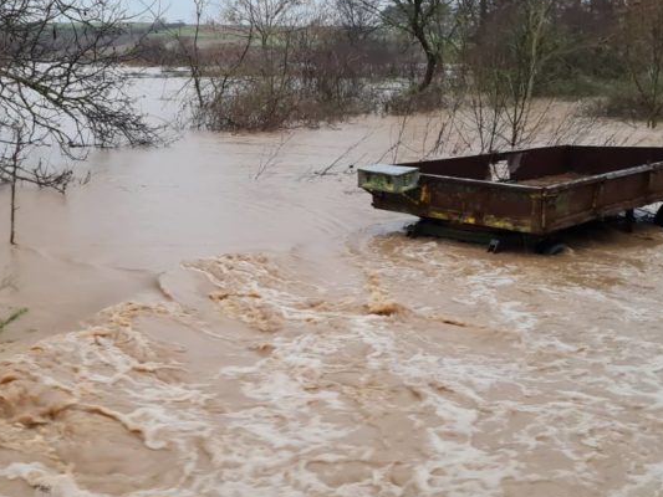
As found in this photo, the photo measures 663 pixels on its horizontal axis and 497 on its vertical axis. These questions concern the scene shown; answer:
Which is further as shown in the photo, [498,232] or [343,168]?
[343,168]

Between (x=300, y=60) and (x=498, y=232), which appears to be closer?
(x=498, y=232)

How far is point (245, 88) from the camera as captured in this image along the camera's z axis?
71.4 ft

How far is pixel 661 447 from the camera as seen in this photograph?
5.19 m

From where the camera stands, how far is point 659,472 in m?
4.91

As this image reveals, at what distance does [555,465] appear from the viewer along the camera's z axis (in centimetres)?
493

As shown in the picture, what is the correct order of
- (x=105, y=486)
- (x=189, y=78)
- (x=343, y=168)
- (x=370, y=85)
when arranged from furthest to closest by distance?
(x=370, y=85) > (x=189, y=78) > (x=343, y=168) > (x=105, y=486)

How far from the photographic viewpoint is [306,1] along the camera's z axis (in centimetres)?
2423

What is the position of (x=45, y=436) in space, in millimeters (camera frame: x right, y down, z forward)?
(-1587, 1048, 4883)

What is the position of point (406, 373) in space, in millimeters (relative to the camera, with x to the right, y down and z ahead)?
(495, 844, 6186)

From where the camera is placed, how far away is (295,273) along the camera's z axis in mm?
8646

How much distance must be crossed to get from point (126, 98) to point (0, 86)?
2133 mm

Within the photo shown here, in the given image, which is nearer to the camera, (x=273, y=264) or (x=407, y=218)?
(x=273, y=264)

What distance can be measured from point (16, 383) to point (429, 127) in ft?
58.8

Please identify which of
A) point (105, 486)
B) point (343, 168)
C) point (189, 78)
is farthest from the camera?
point (189, 78)

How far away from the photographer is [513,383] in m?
6.09

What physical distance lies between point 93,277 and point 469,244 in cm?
400

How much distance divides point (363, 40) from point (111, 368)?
85.3 ft

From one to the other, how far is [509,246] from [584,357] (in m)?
3.14

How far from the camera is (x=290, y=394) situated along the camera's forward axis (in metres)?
5.76

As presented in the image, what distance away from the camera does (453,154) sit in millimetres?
16284

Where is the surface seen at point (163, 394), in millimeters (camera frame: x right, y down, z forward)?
(-1068, 929, 5656)

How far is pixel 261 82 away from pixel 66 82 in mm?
11487
